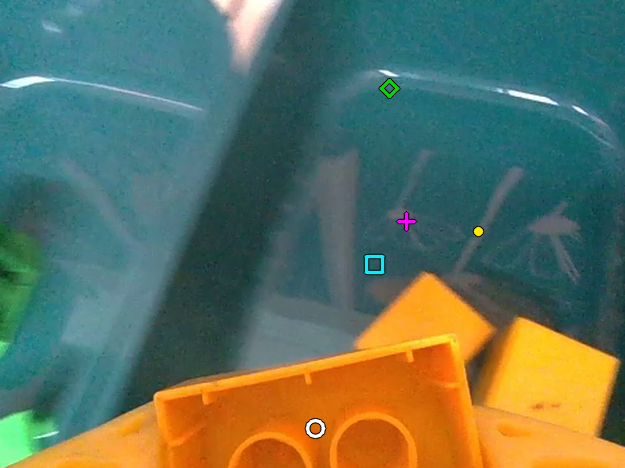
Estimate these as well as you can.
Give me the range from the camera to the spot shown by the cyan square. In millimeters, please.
207 mm
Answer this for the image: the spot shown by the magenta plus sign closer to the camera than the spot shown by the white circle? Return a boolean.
false
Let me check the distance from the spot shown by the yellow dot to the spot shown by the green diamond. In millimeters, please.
77 mm
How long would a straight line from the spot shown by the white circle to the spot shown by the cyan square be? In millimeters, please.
136 mm
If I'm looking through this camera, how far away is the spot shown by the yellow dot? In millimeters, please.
211 mm
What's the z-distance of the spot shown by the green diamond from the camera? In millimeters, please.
234 mm
